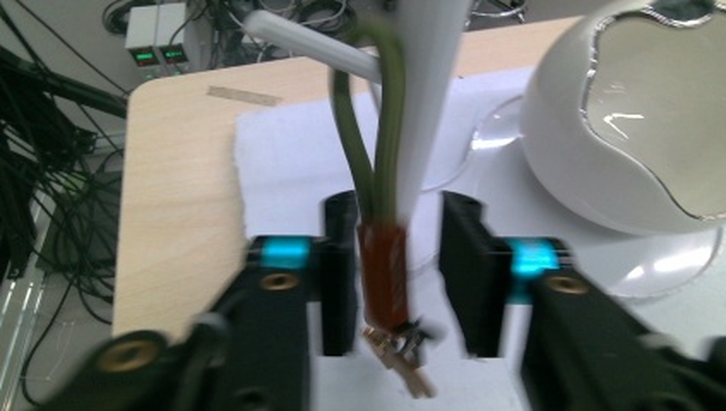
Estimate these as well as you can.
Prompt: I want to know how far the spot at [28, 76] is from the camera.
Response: Looking through the camera, the spot at [28, 76] is about 84.0 cm away.

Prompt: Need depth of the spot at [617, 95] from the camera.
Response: Looking through the camera, the spot at [617, 95] is about 24.5 cm away.

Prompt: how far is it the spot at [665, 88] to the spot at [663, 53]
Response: Measured in 3D, the distance from the spot at [665, 88] to the spot at [663, 53] is 2.5 cm.

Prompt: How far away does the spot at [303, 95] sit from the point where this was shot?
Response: The distance from the camera to the spot at [303, 95] is 33.2 cm.

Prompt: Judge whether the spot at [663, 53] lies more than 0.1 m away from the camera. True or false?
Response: true

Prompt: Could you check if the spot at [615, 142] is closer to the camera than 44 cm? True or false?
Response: true

